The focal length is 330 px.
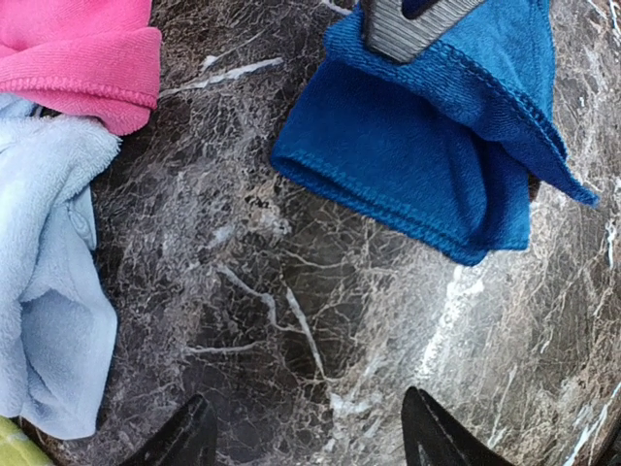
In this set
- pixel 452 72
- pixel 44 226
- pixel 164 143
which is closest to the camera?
pixel 452 72

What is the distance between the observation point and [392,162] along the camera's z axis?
15.2 cm

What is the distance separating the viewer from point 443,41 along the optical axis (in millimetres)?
92

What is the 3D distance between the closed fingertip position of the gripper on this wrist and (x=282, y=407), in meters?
0.06

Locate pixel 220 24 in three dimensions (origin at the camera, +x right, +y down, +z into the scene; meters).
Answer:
(-0.049, -0.125, 0.169)

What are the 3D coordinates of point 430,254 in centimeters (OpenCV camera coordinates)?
(6.2, 1.0, 15.3)

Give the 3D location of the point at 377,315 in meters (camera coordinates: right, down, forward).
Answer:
(0.035, 0.038, 0.150)

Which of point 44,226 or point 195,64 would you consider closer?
point 44,226

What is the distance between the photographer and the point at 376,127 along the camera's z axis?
152mm

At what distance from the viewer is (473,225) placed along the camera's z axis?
148 millimetres

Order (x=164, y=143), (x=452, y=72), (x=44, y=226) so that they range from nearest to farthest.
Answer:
(x=452, y=72) < (x=44, y=226) < (x=164, y=143)

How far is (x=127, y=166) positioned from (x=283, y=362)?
128 mm

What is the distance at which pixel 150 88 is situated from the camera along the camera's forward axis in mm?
141

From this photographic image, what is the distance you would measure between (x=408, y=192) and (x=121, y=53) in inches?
5.80

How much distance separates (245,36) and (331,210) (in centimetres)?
11.3

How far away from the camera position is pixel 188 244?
0.15 metres

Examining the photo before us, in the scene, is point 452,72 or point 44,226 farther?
point 44,226

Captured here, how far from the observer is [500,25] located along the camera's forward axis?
0.14 meters

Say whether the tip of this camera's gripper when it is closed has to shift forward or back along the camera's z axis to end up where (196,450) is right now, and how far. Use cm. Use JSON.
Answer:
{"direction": "back", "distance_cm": 2.9}

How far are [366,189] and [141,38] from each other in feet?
0.42

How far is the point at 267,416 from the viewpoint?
0.14 m

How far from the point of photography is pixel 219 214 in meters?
0.16

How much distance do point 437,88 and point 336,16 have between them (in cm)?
10.5

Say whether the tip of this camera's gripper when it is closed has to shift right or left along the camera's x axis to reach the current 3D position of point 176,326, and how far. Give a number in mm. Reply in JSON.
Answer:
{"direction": "left", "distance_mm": 64}

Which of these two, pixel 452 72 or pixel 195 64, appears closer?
pixel 452 72

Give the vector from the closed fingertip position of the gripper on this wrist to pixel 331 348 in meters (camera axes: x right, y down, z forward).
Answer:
(0.011, -0.001, 0.056)

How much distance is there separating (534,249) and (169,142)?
0.20 metres
